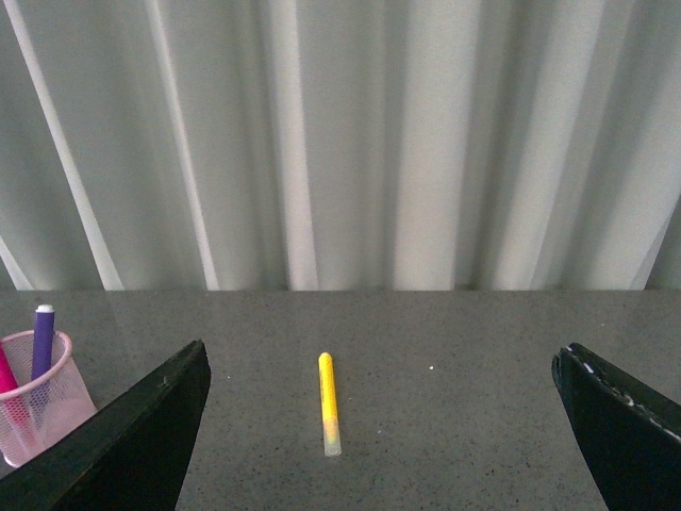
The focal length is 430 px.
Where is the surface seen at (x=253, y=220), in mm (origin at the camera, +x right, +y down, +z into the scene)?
(-132, -61, 646)

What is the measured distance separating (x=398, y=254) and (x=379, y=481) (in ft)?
1.146

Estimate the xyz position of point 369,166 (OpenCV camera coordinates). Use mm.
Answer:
(41, -133, 600)

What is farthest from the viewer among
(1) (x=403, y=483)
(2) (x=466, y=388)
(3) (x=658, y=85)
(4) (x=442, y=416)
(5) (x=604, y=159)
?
(5) (x=604, y=159)

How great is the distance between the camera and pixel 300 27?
18.11 inches

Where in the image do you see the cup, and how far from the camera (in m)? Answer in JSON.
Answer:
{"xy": [31, 411], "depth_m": 0.357}

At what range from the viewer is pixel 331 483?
0.376 m

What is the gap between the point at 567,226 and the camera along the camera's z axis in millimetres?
640

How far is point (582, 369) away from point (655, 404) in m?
0.015

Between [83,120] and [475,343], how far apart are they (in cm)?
57.0

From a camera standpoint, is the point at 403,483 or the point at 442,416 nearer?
the point at 403,483

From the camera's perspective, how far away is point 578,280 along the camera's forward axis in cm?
68.7

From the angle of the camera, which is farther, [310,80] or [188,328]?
[188,328]

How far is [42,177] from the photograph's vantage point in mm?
609

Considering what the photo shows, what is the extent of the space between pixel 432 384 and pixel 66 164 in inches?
21.03

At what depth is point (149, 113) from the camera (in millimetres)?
573

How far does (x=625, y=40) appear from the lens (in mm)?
510

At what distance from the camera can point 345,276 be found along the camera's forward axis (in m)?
0.674
